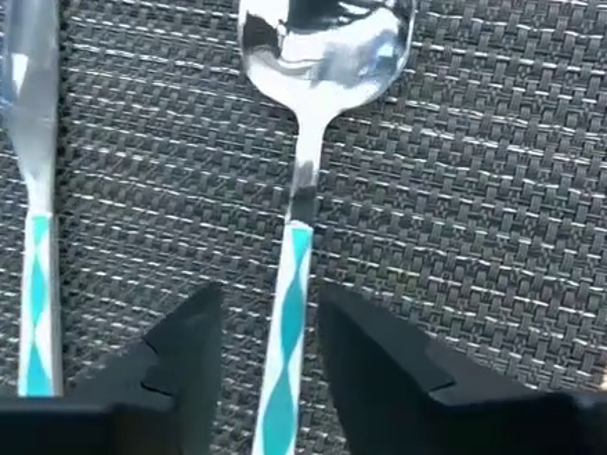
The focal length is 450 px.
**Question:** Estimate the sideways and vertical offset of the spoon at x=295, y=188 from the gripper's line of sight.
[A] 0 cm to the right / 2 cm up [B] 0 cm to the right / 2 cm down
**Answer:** A

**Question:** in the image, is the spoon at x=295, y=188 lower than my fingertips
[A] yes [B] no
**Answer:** B

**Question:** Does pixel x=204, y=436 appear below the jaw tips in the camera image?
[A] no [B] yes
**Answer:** B

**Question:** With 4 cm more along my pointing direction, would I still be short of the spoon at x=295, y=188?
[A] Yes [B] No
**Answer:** B

